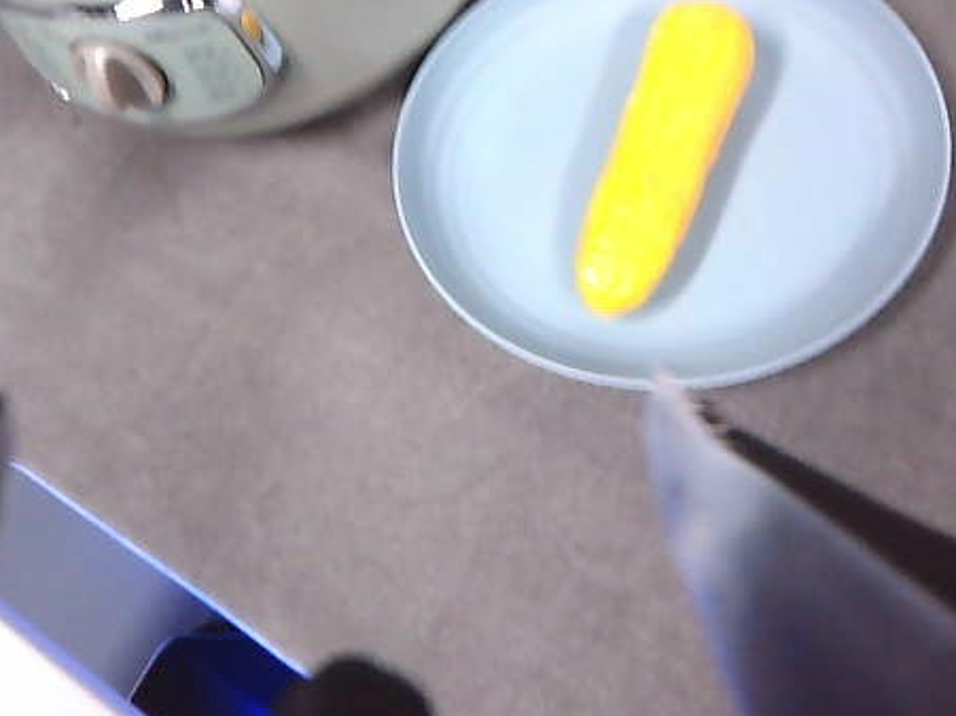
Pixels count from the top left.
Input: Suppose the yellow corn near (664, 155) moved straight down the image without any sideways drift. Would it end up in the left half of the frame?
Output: no
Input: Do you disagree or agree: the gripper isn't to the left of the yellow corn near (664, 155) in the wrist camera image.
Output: disagree
